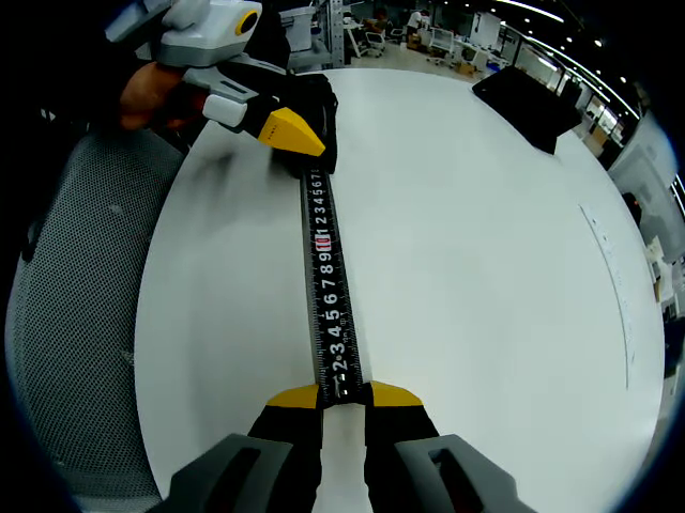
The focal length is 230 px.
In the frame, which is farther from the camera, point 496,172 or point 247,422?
point 496,172

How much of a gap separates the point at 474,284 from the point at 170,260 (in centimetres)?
26.1

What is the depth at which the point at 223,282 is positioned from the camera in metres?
0.156

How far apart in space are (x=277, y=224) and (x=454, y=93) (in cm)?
43.0

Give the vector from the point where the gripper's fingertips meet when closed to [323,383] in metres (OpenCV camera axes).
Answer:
(-0.015, -0.005, -0.022)

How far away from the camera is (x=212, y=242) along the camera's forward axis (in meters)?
0.172

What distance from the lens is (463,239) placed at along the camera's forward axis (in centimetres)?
16.5

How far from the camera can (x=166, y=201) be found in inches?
7.90

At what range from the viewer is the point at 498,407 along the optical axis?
4.31 inches

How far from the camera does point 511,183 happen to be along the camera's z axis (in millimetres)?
193

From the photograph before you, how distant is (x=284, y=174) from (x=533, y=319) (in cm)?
25.8

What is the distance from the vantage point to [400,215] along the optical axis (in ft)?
0.580

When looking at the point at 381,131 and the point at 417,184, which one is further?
the point at 381,131

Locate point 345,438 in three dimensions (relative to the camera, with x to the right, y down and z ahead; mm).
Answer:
(-1, 101, 109)

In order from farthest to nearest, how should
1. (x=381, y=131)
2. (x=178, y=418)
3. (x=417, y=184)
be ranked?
(x=381, y=131)
(x=417, y=184)
(x=178, y=418)

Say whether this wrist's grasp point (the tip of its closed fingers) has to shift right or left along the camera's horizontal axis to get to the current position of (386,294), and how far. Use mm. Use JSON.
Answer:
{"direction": "right", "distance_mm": 23}

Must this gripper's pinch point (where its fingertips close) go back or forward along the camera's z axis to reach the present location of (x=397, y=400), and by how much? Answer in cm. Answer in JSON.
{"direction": "back", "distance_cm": 4.1}

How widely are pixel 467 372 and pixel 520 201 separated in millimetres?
187

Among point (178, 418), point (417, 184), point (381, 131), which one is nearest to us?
point (178, 418)

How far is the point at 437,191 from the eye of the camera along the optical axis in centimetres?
18.7

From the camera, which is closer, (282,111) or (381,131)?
(282,111)

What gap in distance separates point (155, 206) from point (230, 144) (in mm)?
129

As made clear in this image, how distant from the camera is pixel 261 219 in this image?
0.179m

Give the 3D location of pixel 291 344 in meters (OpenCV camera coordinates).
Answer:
(-0.035, 0.047, 0.136)

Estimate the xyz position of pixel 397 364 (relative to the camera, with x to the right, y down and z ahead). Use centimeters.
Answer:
(3.2, 5.8, 12.9)

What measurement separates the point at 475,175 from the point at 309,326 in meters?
0.217

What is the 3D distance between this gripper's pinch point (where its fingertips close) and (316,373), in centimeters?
2.2
